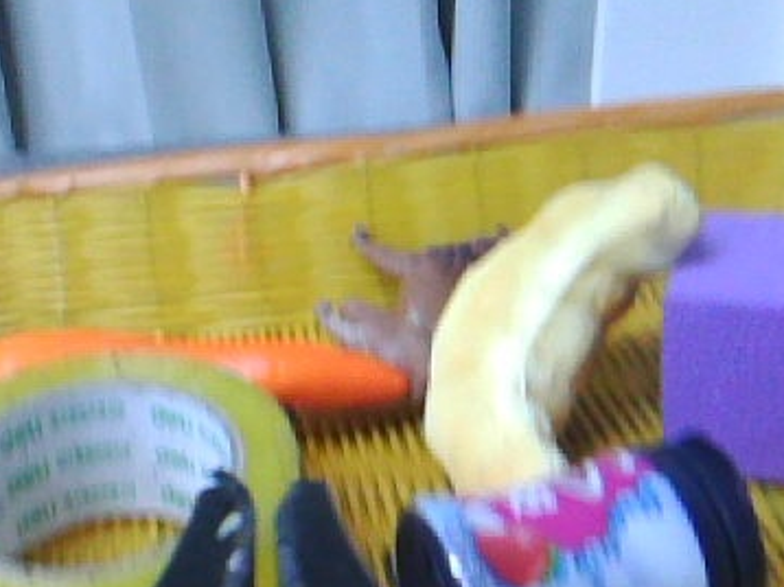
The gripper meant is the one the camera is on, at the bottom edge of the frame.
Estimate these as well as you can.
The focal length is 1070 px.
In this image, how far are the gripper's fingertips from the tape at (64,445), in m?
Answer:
0.217m
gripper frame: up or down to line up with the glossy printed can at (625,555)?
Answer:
down
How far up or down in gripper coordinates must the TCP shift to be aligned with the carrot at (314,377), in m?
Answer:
0.090m down
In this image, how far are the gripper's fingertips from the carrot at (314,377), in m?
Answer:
0.244m
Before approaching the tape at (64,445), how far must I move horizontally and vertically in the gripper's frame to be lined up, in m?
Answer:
0.055m left; 0.094m down
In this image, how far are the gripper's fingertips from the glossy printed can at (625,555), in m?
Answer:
0.163m
